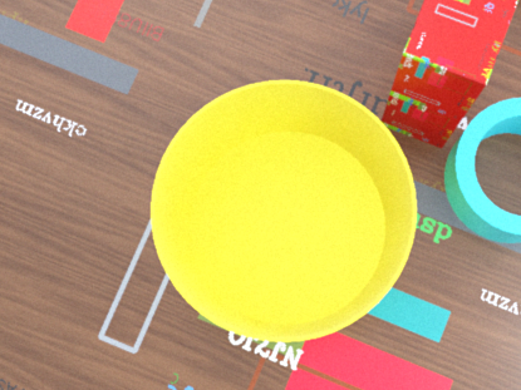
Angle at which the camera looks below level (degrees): 78
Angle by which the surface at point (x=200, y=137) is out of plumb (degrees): 5
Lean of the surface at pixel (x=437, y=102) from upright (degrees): 0
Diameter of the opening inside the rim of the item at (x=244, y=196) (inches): 6.8
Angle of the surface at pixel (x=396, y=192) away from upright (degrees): 8
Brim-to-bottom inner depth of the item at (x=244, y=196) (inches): 3.3
